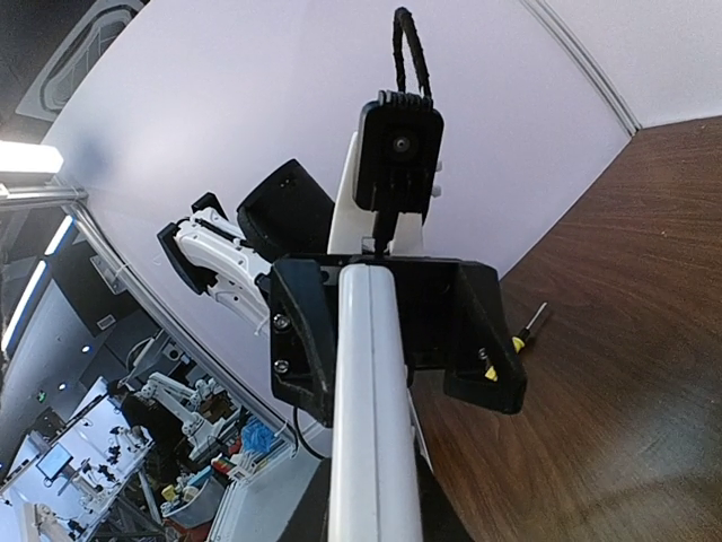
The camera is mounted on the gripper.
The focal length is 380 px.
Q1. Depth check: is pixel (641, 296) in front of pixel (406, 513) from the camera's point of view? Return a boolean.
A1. false

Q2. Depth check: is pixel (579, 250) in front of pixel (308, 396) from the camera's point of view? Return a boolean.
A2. false

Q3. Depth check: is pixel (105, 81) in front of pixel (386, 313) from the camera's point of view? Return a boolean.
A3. false

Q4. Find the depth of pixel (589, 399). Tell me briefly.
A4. 314 millimetres or so.

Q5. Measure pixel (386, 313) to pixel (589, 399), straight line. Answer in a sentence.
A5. They're about 321 millimetres apart.

